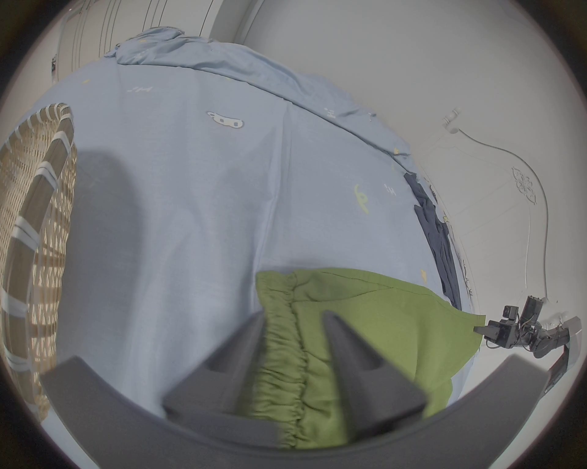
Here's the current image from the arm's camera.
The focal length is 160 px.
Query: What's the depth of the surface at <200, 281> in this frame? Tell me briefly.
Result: 10.4 cm or so.
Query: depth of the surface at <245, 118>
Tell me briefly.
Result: Roughly 21.9 cm.
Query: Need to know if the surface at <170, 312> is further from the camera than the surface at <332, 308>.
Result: nope
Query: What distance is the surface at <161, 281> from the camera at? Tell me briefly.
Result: It's about 9.0 cm away.
